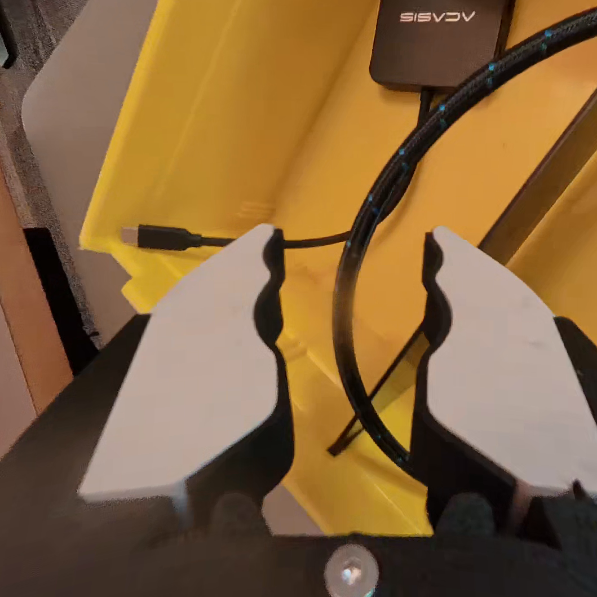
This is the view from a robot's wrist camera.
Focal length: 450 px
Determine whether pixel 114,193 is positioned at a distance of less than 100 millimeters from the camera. No
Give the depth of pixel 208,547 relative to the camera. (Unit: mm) 56 millimeters
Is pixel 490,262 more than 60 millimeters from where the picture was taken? Yes
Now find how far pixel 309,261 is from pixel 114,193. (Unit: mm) 106 millimeters
